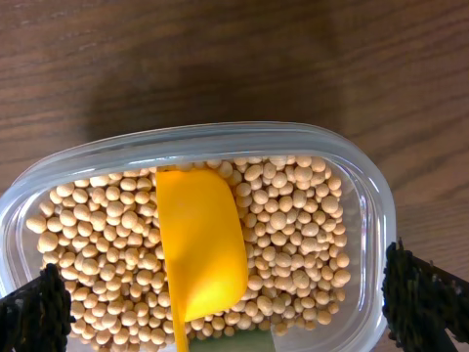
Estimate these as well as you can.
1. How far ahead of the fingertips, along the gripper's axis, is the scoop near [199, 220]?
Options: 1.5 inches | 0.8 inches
1.5 inches
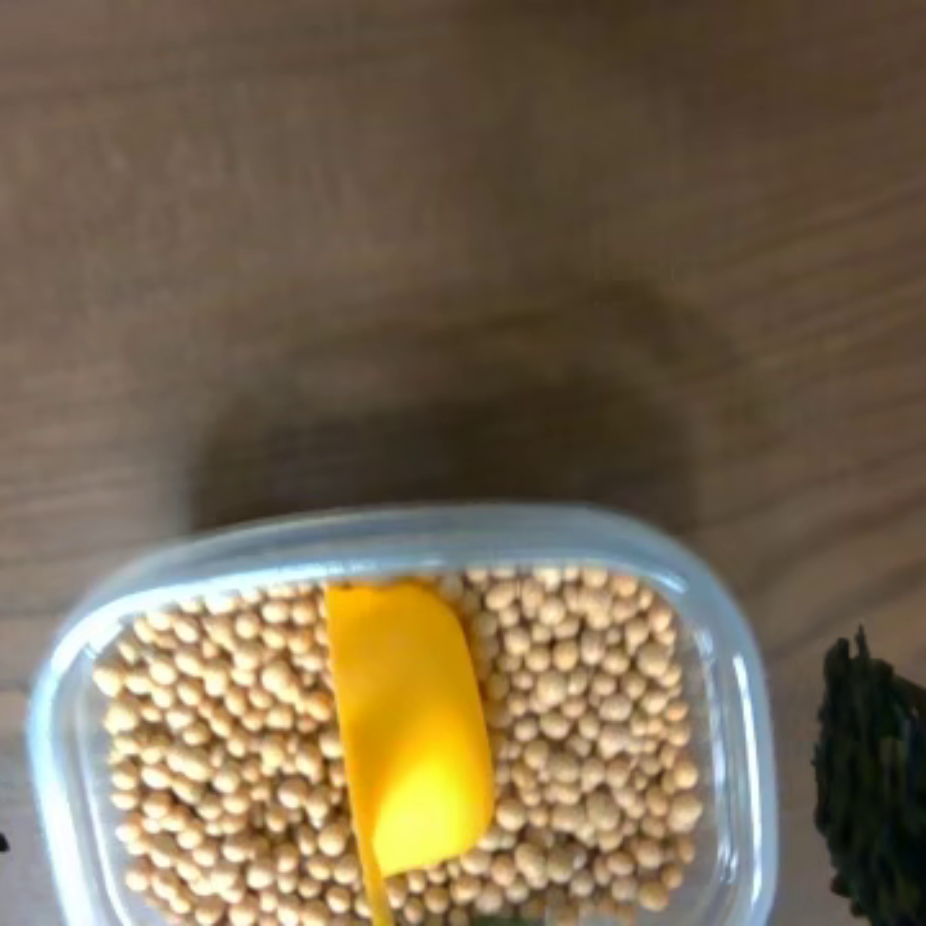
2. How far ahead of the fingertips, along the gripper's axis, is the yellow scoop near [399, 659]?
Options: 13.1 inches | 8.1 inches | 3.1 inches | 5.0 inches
3.1 inches
